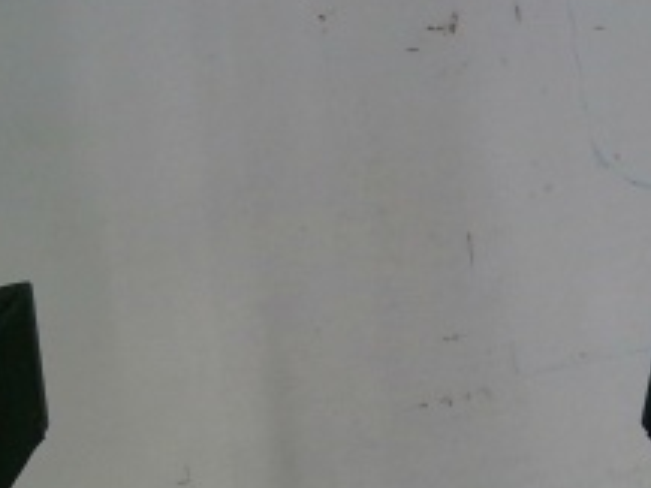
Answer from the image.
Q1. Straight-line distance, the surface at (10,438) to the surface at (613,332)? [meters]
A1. Approx. 0.280 m

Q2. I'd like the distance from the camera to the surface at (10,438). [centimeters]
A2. Approx. 8.2 cm

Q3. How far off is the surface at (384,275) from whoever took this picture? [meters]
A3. Approx. 0.285 m

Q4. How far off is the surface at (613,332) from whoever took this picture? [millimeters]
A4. Approx. 303 mm

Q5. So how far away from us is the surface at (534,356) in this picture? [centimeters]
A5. Approx. 29.6 cm

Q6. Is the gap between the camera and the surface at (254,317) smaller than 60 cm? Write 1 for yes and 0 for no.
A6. 1

